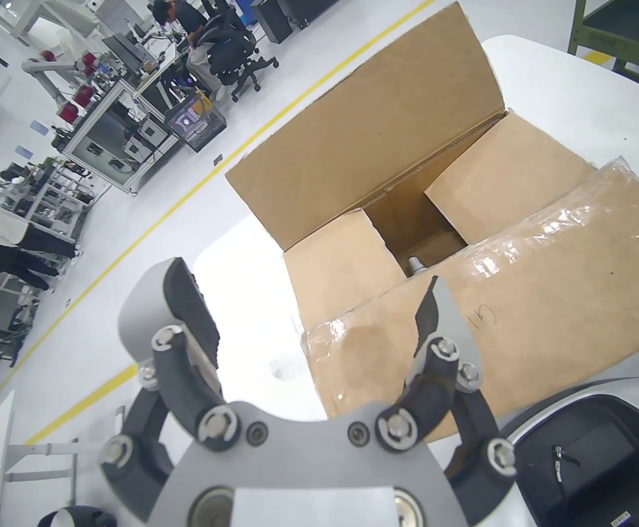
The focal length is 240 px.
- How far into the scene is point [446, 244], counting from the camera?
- Close to 0.38 m.
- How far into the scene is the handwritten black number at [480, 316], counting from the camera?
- Close to 0.19 m.
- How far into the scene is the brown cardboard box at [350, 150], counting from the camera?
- Close to 0.29 m.
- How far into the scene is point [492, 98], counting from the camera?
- Close to 0.25 m.
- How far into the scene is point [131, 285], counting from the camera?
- Close to 2.19 m.
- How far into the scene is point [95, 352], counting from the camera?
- Close to 2.05 m.
